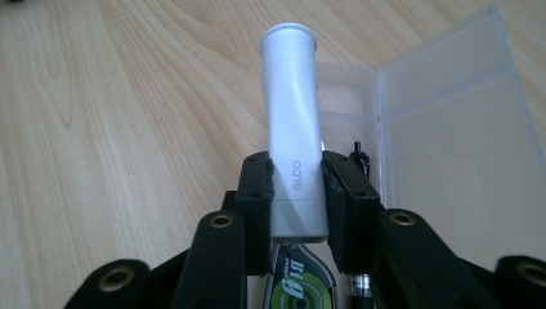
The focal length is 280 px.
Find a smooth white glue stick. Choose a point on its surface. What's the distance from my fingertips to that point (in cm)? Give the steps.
Where the fingertips would meet: pixel (294, 170), depth ≈ 11.2 cm
Smooth white glue stick: pixel (289, 41), depth ≈ 9.7 cm
Forward = object depth - fingertip depth = 9.7 - 11.2 = -1.5 cm
Right of the fingertips ≈ -0.3 cm
Down from the fingertips ≈ -4.6 cm
Straight-line distance = √(forward² + right² + down²) = √((-1.5)² + (-0.3)² + (-4.6)²) = 4.8 cm
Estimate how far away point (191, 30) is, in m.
0.237
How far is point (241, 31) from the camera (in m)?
0.238
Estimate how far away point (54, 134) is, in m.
0.192
